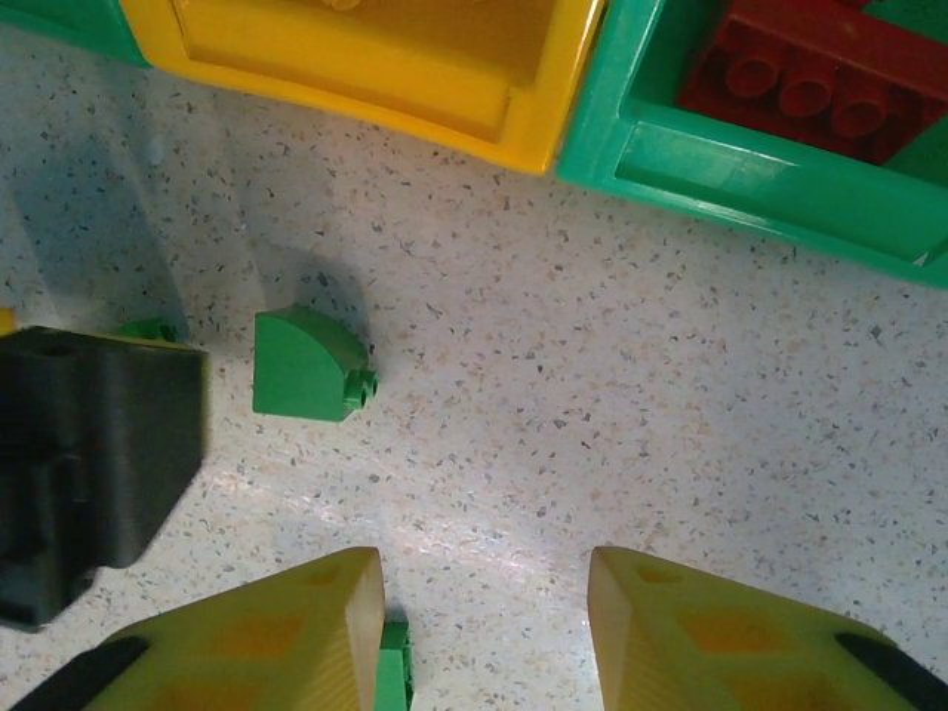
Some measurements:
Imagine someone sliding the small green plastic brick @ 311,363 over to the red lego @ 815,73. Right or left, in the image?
right

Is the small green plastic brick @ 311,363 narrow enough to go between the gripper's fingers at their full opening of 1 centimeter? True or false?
false

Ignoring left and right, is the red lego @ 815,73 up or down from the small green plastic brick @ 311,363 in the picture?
up

